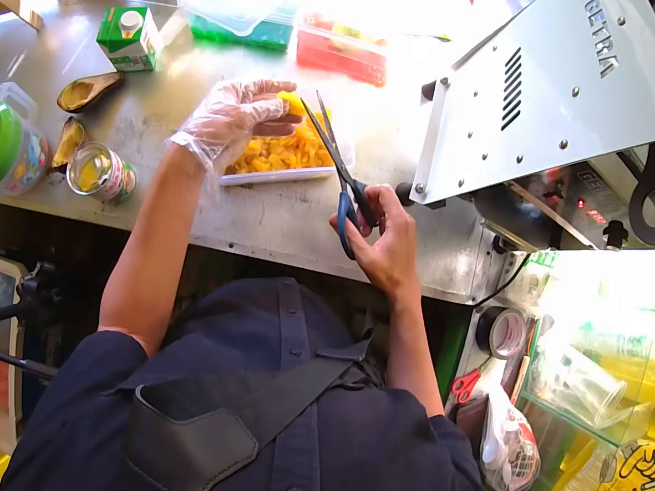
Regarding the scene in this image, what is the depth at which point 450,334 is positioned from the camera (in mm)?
657

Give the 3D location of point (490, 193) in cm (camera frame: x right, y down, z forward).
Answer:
(21.7, -6.9, 41.1)

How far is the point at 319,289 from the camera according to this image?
1124 millimetres

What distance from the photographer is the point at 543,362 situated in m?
0.58

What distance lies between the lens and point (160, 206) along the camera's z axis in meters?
0.32

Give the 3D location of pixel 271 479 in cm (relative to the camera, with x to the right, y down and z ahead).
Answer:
(-2.7, 13.8, 16.7)

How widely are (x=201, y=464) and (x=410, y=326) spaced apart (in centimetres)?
32.0

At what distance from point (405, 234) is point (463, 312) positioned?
0.953ft

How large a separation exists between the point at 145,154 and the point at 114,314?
28.0 cm

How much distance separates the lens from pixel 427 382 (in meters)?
0.42

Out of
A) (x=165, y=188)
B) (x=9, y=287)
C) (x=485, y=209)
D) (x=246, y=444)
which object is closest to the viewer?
(x=246, y=444)

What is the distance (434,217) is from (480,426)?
41.2 centimetres

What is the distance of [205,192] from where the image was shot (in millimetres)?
381

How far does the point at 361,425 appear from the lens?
0.23 metres

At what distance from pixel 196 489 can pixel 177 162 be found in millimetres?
296

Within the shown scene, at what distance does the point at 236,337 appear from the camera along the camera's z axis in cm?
32.2

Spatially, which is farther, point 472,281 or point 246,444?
point 472,281

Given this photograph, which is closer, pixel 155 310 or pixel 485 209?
pixel 155 310

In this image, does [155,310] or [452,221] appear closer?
[155,310]

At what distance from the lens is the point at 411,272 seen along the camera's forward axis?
43.1cm

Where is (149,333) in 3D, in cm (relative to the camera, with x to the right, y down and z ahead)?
(-20.5, 10.3, 35.0)

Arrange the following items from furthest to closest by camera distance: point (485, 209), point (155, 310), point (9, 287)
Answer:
1. point (9, 287)
2. point (485, 209)
3. point (155, 310)

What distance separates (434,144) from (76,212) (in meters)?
0.59
